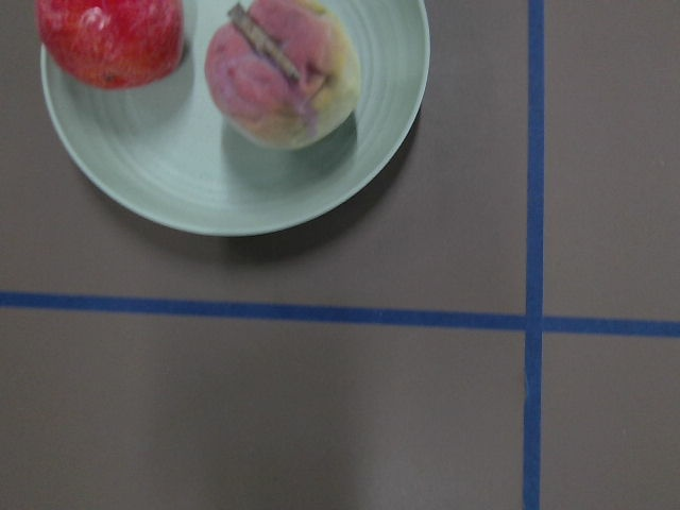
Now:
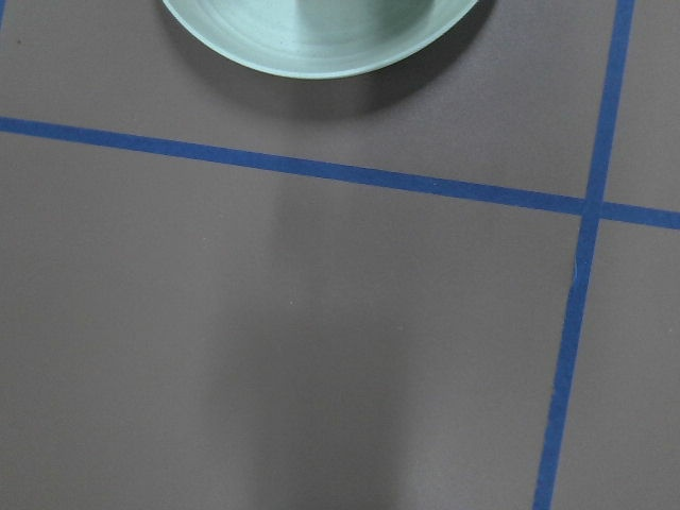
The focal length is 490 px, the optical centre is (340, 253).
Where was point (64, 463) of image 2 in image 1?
out of view
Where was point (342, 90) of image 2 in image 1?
[278, 230]
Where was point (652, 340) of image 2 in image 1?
[608, 446]
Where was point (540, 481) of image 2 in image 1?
out of view
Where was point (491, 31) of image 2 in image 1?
[416, 160]
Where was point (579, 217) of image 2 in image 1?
[523, 332]
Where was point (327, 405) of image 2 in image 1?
out of view
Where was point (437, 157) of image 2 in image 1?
[380, 288]
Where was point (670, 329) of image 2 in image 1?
[623, 433]
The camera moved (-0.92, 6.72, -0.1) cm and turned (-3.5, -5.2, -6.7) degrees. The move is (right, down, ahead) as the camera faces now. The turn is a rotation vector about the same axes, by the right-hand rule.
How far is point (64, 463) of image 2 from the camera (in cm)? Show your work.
Same point in image 1: out of view, so can't triangulate
Estimated depth ≈ 32.1 cm
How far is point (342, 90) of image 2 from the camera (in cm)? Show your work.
Same point in image 1: (278, 230)
Lens distortion: small
Without the rotation = (278, 230) rotated by (3.5, 5.2, 6.7) degrees = (327, 196)
Shift in y = 196 - 90 = 106 px
Pixels from centre = 196 - 253 = -57 px
Depth = (focal length × move down - pixels from centre × move ahead) / shift = (490 × 6.72 - (-57) × (-0.1)) / 106 = (3292.8 - 5.7) / 106 = 3287.1 / 106 = 31.0 cm
